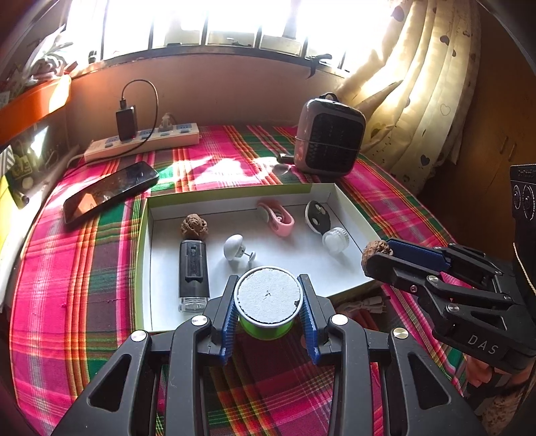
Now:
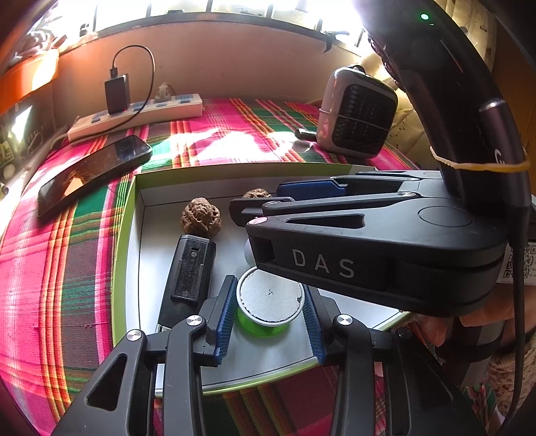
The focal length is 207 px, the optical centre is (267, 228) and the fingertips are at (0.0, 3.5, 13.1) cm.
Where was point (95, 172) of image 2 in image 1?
[113, 191]
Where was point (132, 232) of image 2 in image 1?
[146, 237]
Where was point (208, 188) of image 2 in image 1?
[202, 206]
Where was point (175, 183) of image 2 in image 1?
[177, 203]
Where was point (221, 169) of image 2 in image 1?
[212, 193]
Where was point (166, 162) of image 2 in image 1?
[170, 185]
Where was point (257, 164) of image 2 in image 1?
[241, 188]
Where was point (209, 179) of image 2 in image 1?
[203, 200]
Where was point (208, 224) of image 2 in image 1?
[198, 232]
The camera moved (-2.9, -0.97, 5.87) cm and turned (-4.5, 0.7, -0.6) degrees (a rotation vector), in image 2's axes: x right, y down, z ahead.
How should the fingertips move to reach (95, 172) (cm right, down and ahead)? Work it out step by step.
In image 1: (113, 191)
Lens distortion: too large to triangulate
Estimated depth ≈ 16.0 cm
Right of the camera ≈ -18.7 cm
Down from the camera ≈ -6.0 cm
From the fingertips = (right, down, depth) − fingertips = (-18.7, -6.0, 16.0) − (0.0, 3.5, 13.1) = (-18.7, -9.5, 2.9) cm
Between the fingers? no
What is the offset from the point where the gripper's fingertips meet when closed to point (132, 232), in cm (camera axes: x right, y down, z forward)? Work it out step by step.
In image 1: (146, 237)
Lens distortion: too large to triangulate
Estimated depth ≈ 11.8 cm
Right of the camera ≈ -9.2 cm
Down from the camera ≈ 0.3 cm
From the fingertips = (right, down, depth) − fingertips = (-9.2, 0.3, 11.8) − (0.0, 3.5, 13.1) = (-9.2, -3.2, -1.3) cm
Between the fingers? no
